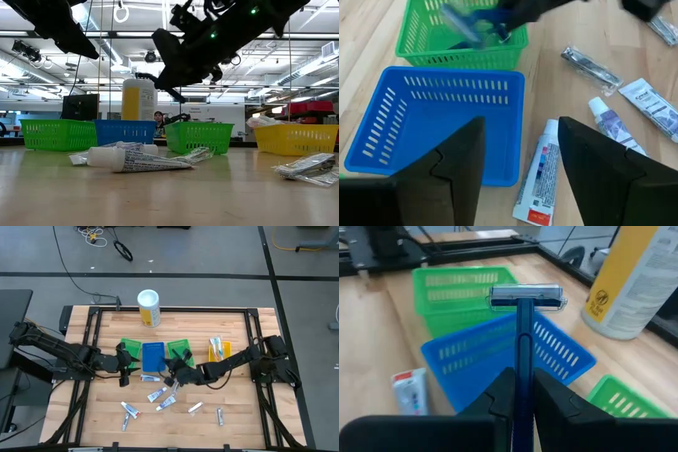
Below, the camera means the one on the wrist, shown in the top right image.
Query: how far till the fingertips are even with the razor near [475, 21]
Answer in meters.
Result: 0.09 m
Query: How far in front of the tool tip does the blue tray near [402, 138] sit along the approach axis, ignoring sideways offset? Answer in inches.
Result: 6 in
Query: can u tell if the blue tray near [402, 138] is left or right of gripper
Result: Left
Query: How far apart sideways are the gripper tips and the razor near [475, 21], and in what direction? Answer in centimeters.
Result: Left by 3 cm
